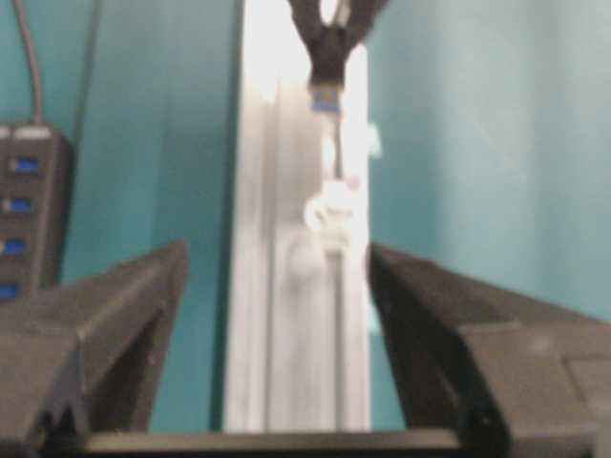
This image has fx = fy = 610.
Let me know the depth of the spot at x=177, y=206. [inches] 12.0in.
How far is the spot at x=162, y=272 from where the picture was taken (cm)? 12.8cm.
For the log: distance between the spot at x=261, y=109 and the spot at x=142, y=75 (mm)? 75mm.
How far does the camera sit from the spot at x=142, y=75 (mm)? 328mm.
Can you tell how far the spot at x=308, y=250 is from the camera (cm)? 27.5cm.
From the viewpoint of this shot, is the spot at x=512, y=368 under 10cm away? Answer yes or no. Yes.
